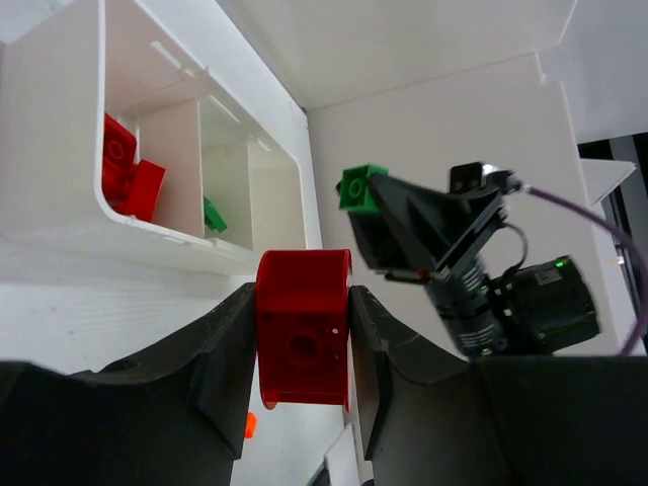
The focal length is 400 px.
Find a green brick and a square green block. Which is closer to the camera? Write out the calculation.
Green brick: pixel (215, 222), depth ≈ 35.6 cm
Square green block: pixel (356, 199), depth ≈ 29.3 cm
Comparison: 29.3 < 35.6
Closer: square green block
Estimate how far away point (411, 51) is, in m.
0.763
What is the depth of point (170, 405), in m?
0.058
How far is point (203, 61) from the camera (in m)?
0.484
